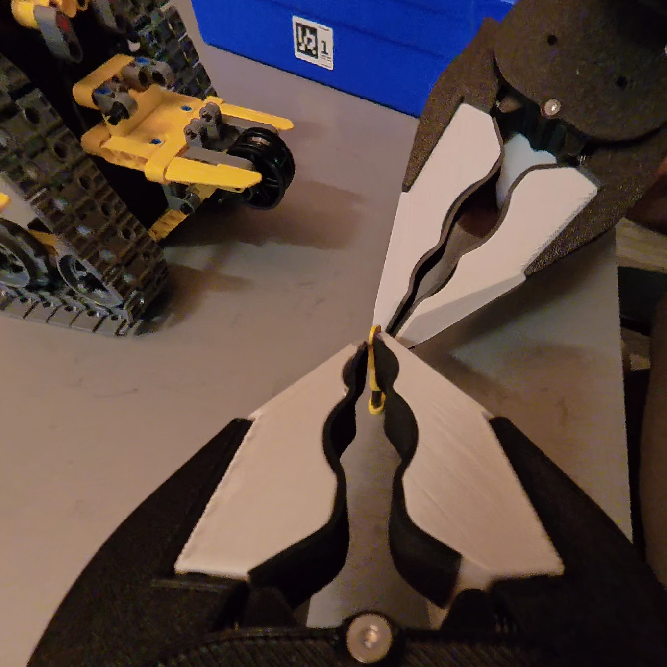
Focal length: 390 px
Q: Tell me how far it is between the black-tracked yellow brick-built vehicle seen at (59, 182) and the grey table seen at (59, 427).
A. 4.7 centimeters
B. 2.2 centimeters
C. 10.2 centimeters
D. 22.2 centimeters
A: C
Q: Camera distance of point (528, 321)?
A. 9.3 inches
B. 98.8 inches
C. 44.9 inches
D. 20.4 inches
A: A
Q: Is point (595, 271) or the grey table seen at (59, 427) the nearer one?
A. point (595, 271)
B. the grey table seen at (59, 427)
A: B
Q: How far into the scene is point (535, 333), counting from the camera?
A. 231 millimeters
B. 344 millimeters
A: A
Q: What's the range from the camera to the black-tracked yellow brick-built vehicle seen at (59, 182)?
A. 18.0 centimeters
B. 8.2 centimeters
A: A
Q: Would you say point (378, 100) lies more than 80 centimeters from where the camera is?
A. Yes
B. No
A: B
